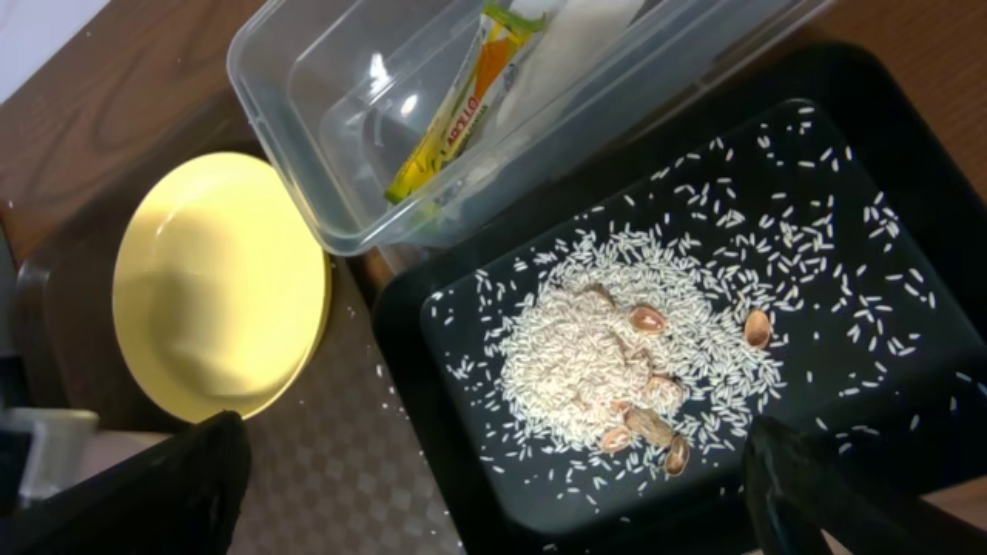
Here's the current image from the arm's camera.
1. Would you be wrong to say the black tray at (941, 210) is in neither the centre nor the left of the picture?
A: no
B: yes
A
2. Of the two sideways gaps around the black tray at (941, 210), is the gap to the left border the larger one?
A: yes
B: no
A
